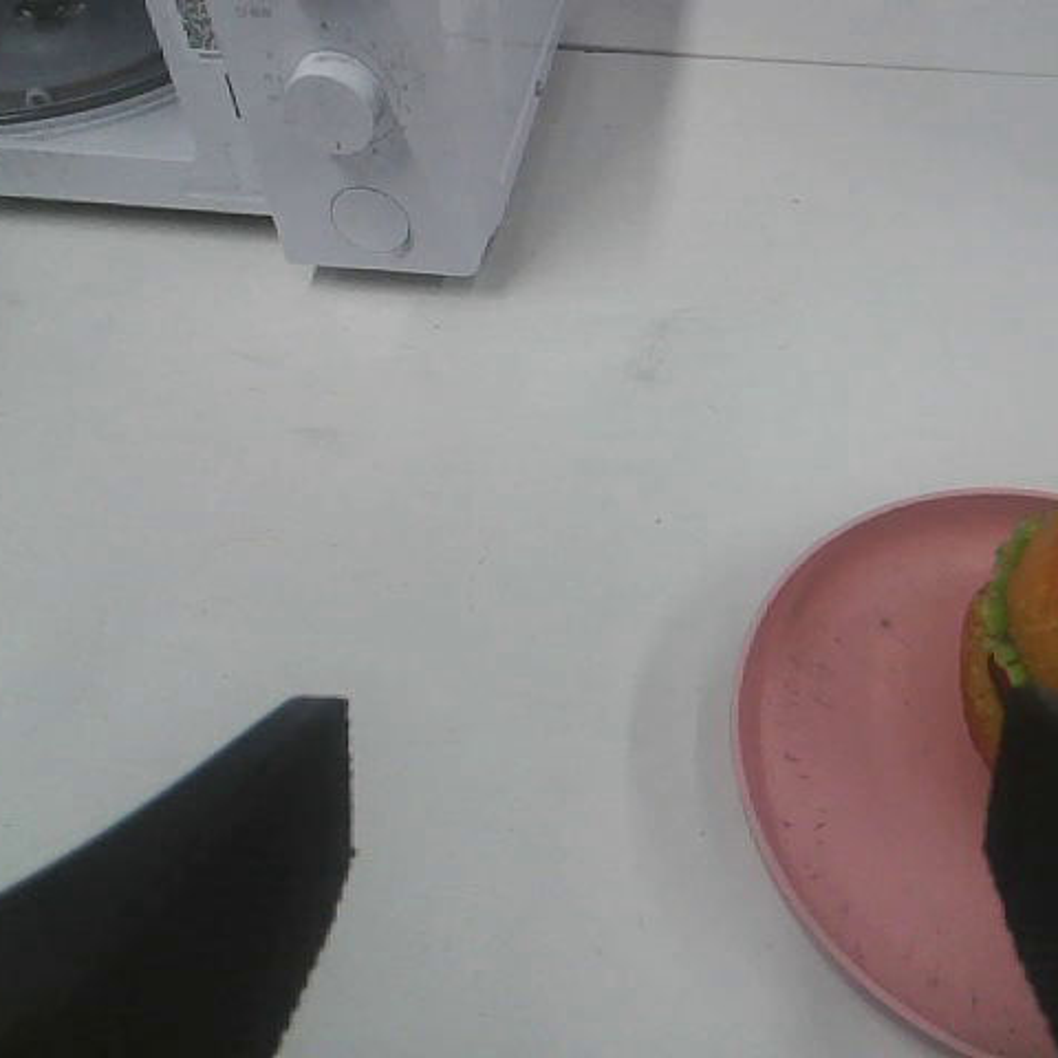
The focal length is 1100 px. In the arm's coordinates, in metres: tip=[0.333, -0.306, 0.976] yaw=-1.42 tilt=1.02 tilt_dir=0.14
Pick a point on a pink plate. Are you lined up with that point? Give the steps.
Pink plate: pixel (849, 730)
Going straight down, the gripper lands: below the picture
Offset right in the picture ≈ 0.072 m
Offset up in the picture ≈ 0.116 m
Picture right, in the arm's axes = (cos(yaw), sin(yaw)) = (cos(-1.42), sin(-1.42)) = (0.150, -0.989)
Picture up, in the arm's axes = (-sin(yaw), cos(yaw)) = (0.989, 0.150)
Move = offset right · picture right + offset up · picture up = 0.072 · (0.150, -0.989) + 0.116 · (0.989, 0.150) = (0.126, -0.054) m
Target = tip + move = (0.333, -0.306) + (0.126, -0.054) = (0.459, -0.360) m
Distance to move = √(0.126² + (-0.054)²) = 0.137 m
Lined up (within 0.02 m)? 0.137 ≥ 0.02, so no
